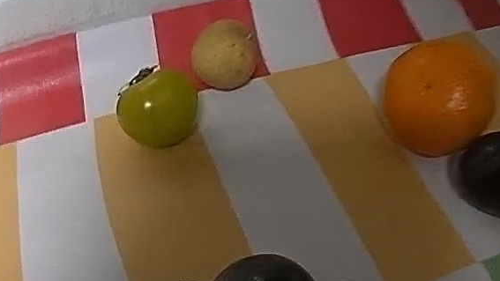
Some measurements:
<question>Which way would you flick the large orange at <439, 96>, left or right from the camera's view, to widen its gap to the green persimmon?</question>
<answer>Right.</answer>
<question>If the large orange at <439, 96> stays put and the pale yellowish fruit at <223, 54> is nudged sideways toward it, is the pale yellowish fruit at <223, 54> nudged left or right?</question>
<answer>Right.</answer>
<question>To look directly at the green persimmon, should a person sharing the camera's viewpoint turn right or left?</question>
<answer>Left.</answer>
